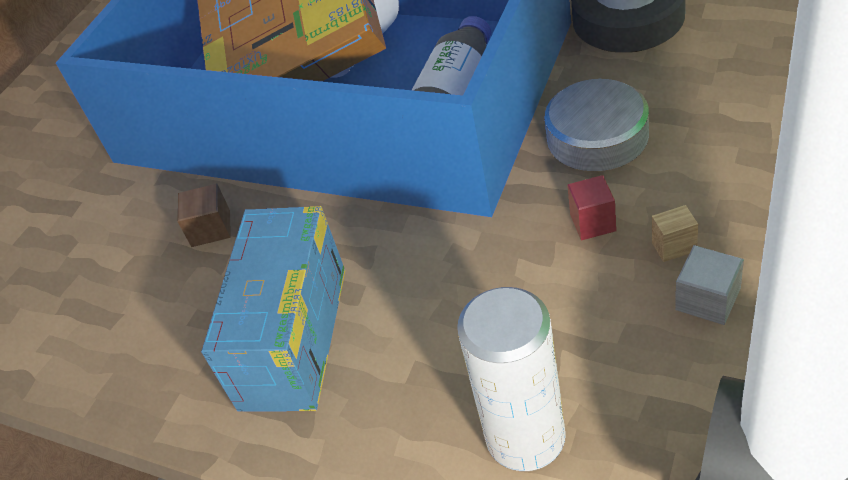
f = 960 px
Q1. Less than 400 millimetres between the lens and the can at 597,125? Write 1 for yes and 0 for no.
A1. 0

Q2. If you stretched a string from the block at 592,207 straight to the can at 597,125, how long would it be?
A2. 91 millimetres

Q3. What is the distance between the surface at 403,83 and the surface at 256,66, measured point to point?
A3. 146 millimetres

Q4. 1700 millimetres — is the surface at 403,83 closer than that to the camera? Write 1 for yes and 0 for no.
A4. 1

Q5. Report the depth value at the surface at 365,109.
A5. 733 millimetres

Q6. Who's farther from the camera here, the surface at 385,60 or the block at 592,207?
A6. The surface at 385,60

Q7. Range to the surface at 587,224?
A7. 732 millimetres

